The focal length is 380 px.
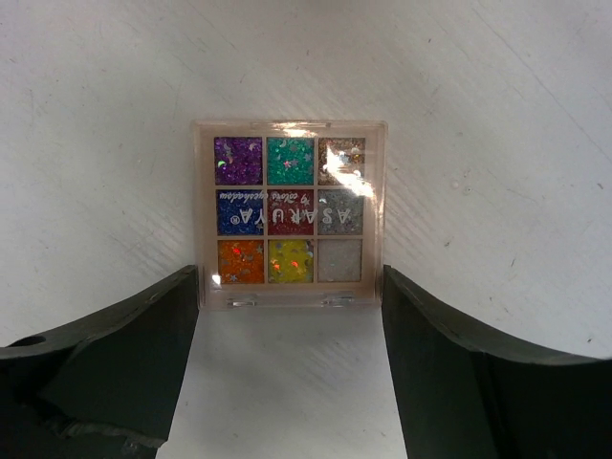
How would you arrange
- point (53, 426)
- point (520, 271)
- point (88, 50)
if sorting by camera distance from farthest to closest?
point (520, 271) → point (88, 50) → point (53, 426)

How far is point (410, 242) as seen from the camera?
5.99 inches

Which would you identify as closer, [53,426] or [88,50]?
[53,426]

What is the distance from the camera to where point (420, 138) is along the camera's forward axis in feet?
0.48

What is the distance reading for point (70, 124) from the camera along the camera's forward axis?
137mm

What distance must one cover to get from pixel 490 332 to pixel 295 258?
80 mm

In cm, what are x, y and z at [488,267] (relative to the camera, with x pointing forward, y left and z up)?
(15.6, -7.6, -1.3)

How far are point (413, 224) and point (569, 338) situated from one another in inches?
3.54

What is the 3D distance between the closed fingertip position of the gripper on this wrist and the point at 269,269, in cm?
0.9

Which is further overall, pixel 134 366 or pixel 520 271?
pixel 520 271

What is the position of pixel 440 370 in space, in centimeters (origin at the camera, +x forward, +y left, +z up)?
(8.3, -3.0, -3.0)

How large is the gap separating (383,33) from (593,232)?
0.392 ft

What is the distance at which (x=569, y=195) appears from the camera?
153 millimetres

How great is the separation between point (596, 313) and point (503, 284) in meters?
0.05

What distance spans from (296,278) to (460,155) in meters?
0.08

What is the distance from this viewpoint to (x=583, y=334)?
16.4 cm

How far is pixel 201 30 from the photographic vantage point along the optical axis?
0.13 metres

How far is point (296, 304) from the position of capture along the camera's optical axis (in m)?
0.15

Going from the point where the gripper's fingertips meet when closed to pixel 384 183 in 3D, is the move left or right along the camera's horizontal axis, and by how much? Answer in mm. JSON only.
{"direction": "right", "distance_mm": 37}

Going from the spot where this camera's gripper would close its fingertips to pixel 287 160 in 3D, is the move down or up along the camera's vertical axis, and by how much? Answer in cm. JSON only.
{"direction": "up", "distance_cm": 4.5}

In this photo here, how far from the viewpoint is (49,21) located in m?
0.13

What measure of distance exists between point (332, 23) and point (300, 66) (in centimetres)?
1.9

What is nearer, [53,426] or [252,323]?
[53,426]

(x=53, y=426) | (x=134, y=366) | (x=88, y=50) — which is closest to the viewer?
(x=53, y=426)

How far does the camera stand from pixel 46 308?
0.15 meters

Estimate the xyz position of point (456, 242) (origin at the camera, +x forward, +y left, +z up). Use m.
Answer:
(0.153, -0.062, -0.003)

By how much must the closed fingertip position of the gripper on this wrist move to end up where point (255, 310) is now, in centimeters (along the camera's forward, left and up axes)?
(0.4, 1.4, -1.4)
